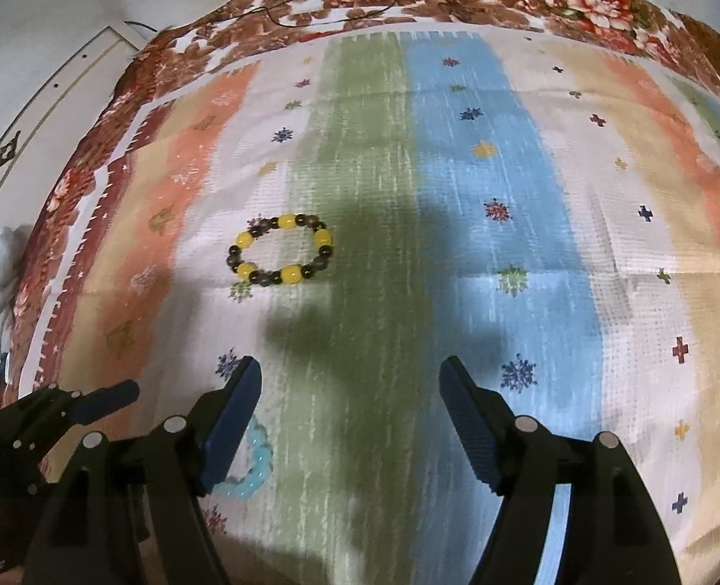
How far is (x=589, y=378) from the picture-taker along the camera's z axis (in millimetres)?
148

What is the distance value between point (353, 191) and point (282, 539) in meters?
0.26

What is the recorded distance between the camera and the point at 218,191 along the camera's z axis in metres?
0.28

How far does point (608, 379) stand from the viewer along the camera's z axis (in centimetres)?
14.4

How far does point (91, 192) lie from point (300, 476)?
21.95 inches

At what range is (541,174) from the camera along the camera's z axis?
208 millimetres

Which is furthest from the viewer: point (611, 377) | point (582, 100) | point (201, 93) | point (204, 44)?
point (204, 44)

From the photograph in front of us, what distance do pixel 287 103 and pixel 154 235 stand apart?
8.43 inches

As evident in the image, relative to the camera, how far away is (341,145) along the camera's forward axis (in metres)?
0.26

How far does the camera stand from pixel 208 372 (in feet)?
0.67

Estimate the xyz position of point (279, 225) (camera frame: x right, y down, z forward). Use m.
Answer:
(-0.064, -0.053, 0.240)

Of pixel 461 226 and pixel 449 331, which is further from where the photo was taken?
pixel 461 226

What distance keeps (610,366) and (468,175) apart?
0.17 meters

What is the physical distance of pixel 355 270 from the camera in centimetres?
21.1

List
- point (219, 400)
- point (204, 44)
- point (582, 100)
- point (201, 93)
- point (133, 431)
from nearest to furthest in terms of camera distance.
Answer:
1. point (219, 400)
2. point (133, 431)
3. point (582, 100)
4. point (201, 93)
5. point (204, 44)

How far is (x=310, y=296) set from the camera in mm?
210

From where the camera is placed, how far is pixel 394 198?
22.7cm

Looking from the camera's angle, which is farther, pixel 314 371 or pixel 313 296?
pixel 313 296

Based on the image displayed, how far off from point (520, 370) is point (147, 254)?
1.118 ft

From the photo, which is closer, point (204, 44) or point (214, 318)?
point (214, 318)

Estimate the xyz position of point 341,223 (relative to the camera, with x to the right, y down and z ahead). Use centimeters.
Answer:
(-1.4, -5.1, 22.8)

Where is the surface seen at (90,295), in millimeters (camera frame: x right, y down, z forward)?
(-324, 6, 270)

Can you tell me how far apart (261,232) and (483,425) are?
218 millimetres
